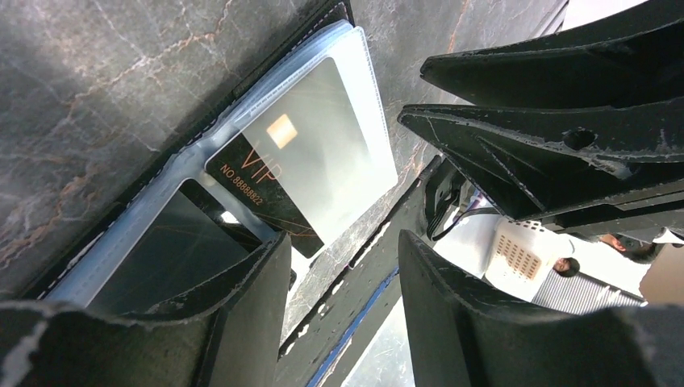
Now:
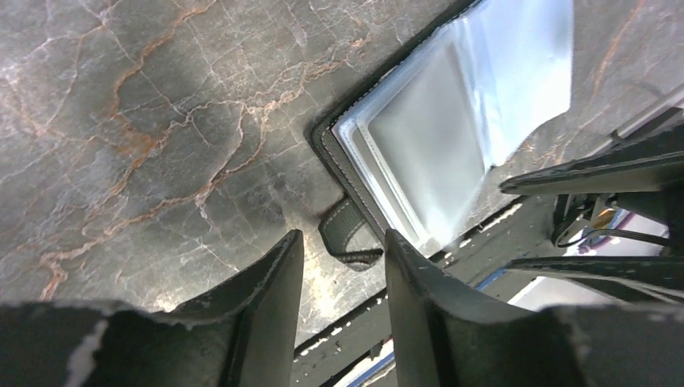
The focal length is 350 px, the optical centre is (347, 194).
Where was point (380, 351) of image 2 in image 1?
out of view
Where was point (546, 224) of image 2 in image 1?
[420, 222]
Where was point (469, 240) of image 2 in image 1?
[341, 282]
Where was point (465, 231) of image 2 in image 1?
[334, 279]
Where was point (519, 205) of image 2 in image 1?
[388, 224]
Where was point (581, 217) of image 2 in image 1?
[450, 204]
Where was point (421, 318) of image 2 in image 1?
on the gripper
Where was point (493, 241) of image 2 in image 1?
[368, 267]
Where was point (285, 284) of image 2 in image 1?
on the gripper
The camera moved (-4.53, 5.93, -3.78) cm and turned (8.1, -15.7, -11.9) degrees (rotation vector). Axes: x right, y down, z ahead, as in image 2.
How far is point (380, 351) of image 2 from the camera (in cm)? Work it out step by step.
Same point in image 1: out of view, so can't triangulate
Depth by eye ≈ 24.3 cm
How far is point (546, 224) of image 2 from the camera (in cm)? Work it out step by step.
Same point in image 1: (420, 222)
Lens distortion: small
Without the rotation = (420, 222) rotated by (-8.1, 15.7, 11.9) degrees = (518, 306)
Disparity in y = 306 - 224 = 82 px
Pixels from centre = 306 - 194 = 112 px
Depth = (focal length · move down - pixels from centre · move ahead) / disparity = (350 · 5.93 - 112 · (-3.78)) / 82 = (2075.5 - (-423.36)) / 82 = 2498.86 / 82 = 30.5 cm
